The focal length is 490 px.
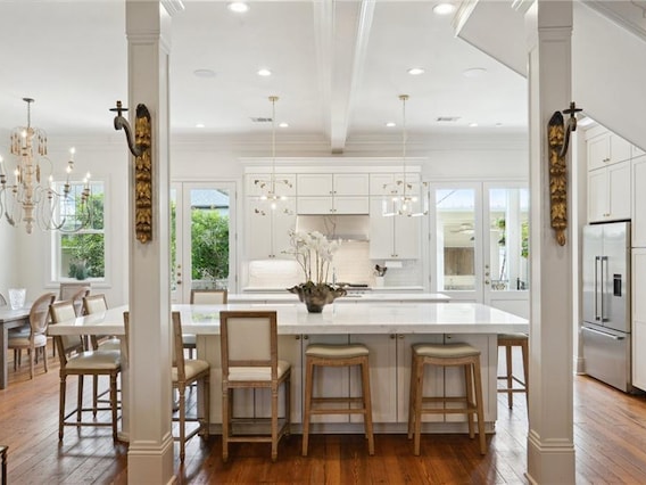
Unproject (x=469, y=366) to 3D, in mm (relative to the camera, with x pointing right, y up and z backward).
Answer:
(1061, -895, -3565)

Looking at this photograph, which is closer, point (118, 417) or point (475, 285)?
point (118, 417)

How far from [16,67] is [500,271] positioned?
6370mm

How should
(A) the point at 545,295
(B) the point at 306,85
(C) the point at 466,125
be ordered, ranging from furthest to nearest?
(C) the point at 466,125
(B) the point at 306,85
(A) the point at 545,295

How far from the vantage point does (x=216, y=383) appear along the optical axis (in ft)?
12.0

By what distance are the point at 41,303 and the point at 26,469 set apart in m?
2.66

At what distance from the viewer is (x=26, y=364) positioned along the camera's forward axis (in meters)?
6.06

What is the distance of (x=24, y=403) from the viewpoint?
4551 mm

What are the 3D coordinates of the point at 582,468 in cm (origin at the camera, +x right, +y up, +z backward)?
(166, -144, -312)

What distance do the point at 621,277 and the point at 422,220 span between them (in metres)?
2.97

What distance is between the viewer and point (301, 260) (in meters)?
7.31

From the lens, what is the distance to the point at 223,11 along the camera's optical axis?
135 inches

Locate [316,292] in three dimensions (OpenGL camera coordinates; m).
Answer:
(-0.05, -0.40, -3.97)

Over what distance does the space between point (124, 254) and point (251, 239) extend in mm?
2012

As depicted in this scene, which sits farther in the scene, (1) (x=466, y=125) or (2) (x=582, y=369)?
(1) (x=466, y=125)

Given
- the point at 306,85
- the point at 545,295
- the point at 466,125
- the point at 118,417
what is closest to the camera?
the point at 545,295

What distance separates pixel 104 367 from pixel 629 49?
4.17 metres

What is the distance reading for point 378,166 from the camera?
697 centimetres

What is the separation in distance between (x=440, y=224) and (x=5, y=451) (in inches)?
239

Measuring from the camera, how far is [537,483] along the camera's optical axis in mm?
2691

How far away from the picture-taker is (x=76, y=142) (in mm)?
7315

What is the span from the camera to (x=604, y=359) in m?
5.01

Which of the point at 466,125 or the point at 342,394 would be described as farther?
the point at 466,125
